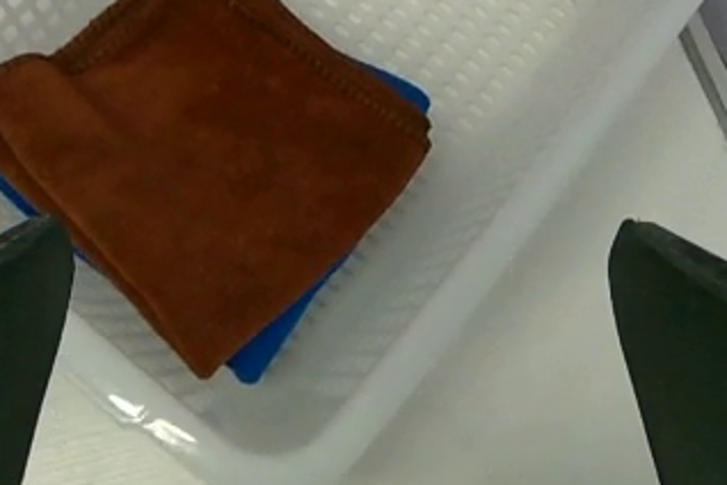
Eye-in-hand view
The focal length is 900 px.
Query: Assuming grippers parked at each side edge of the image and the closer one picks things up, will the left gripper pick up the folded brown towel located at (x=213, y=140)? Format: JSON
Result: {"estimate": "yes"}
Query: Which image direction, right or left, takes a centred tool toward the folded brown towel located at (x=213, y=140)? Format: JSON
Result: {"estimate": "left"}
